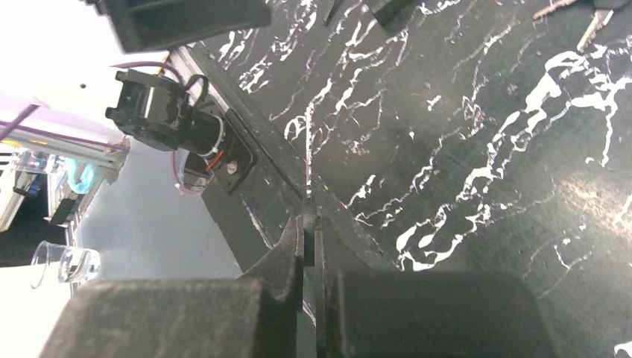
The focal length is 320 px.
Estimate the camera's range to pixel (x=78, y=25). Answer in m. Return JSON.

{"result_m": 0.557}

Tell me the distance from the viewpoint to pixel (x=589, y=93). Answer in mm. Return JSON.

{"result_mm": 227}

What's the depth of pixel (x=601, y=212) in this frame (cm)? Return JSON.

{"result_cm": 20.9}

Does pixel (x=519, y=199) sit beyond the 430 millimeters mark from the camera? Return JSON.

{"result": false}

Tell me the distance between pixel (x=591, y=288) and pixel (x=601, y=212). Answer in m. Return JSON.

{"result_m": 0.049}

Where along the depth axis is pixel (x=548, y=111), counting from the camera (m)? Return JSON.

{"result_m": 0.240}

